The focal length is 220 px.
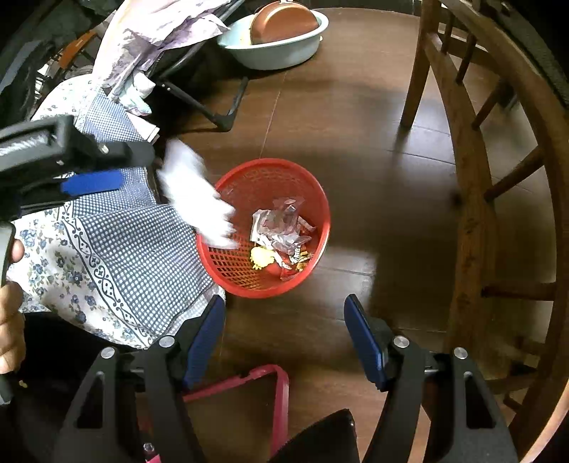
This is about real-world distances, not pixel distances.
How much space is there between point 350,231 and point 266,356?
33.3 centimetres

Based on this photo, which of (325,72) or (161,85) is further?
(325,72)

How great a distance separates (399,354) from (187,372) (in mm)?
77

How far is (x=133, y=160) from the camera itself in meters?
0.104

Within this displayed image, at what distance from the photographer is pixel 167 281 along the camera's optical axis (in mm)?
276

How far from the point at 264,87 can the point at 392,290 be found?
708 millimetres

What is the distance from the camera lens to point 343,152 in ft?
1.604

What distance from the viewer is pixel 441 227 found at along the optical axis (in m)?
0.400

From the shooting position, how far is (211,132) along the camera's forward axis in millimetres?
613

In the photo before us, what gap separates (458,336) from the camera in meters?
0.129

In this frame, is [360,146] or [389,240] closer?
[389,240]

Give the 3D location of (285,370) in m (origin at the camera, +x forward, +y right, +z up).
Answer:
(0.430, -0.002, -0.285)

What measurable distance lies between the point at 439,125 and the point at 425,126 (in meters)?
0.048

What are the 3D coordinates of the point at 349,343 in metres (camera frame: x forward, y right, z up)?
(0.410, 0.133, -0.210)

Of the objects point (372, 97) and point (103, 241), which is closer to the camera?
point (103, 241)

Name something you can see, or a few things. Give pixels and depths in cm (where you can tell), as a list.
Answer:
- crumpled white plastic bag (195, 199)
- red mesh basket (245, 274)
- brown bowl (280, 36)
- wooden chair (473, 213): 14.1 cm

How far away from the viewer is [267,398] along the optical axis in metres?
0.423

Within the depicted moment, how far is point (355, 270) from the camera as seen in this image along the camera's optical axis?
0.436 m
